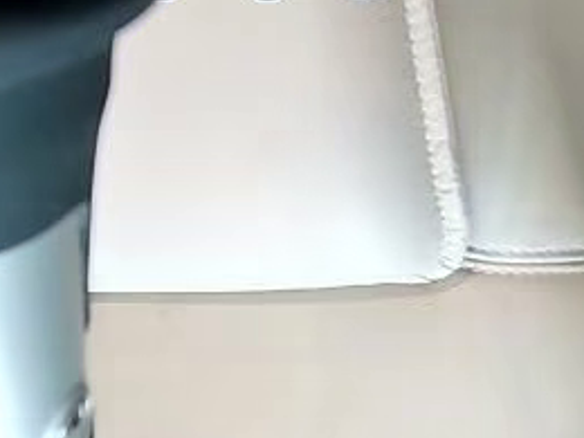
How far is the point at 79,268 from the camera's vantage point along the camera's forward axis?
74 mm

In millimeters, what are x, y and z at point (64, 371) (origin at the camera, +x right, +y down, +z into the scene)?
(-26, 17, 80)

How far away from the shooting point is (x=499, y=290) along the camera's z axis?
32.6 centimetres

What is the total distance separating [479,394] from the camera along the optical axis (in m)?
0.330

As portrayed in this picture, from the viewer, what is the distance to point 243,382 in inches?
15.21

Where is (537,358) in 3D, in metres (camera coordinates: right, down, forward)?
(0.105, 0.058, 0.328)

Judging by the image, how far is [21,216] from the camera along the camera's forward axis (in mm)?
62

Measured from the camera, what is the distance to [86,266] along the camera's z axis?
0.249 ft

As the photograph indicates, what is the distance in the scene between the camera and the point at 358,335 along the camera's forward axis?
1.149ft

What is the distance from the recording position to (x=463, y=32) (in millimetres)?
285

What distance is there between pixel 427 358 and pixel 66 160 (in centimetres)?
29.1

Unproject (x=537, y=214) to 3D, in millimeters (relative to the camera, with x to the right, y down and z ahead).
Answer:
(107, -3, 324)

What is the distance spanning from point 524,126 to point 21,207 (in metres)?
0.287

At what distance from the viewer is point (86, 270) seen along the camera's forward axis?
7.7 centimetres
